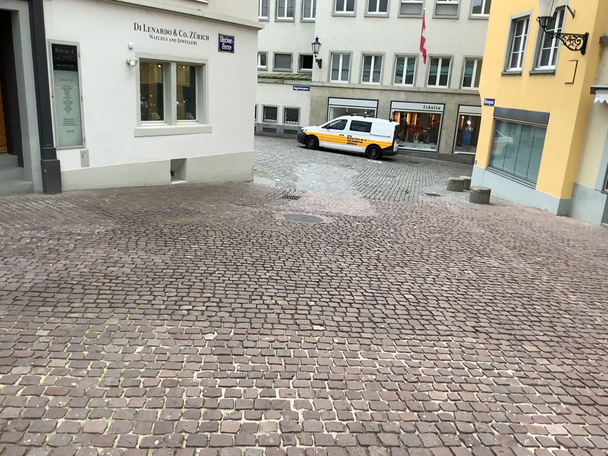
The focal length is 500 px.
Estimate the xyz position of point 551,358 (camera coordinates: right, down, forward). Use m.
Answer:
(1.86, 0.96, 3.73)

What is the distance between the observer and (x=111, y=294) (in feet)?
13.8

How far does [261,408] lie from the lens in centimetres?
271

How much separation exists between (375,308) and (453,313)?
0.73 metres

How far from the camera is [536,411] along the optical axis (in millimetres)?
2941

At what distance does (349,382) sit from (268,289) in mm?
1766

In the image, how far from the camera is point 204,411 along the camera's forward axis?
104 inches

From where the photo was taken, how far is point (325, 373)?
317 centimetres

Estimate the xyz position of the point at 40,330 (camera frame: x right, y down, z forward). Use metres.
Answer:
(-1.76, 0.69, 3.44)

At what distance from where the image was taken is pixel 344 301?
4.57m

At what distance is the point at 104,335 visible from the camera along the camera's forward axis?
344cm

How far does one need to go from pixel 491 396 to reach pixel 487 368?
412 mm

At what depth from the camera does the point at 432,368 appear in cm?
337

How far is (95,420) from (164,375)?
54 centimetres

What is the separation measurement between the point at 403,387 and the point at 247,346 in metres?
1.08

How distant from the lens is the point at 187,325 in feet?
12.2

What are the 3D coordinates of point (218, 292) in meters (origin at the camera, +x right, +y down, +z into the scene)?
(-0.72, 0.57, 4.51)
